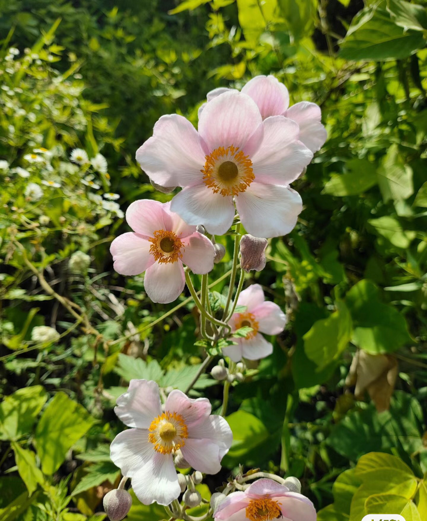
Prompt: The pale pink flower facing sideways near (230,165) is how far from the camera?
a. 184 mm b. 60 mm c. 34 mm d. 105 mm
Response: a. 184 mm

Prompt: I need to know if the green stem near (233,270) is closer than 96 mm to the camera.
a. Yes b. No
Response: b. No

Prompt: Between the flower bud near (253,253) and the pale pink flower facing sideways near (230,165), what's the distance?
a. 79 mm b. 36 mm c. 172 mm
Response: b. 36 mm

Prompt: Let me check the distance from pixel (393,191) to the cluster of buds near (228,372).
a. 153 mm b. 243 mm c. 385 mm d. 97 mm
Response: a. 153 mm

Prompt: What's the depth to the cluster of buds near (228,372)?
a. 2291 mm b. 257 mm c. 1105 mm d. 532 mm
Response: b. 257 mm

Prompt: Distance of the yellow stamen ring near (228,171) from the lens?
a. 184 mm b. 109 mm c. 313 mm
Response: a. 184 mm

